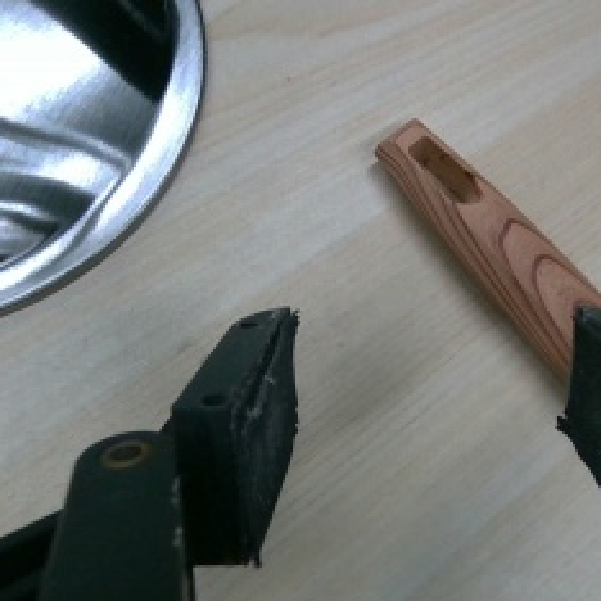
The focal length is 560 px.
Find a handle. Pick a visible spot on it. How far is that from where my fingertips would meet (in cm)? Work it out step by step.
Where the fingertips would meet: at (435, 345), depth ≈ 11.4 cm
Handle: at (494, 237), depth ≈ 14.6 cm
Ahead = object depth - fingertip depth = 14.6 - 11.4 = 3.2 cm
Right of the fingertips ≈ 1.8 cm
Down from the fingertips ≈ -2.6 cm
Straight-line distance = √(ahead² + right² + down²) = √(3.2² + 1.8² + (-2.6)²) = 4.5 cm
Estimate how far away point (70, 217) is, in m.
0.136
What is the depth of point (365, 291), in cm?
15.0
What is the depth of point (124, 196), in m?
0.140
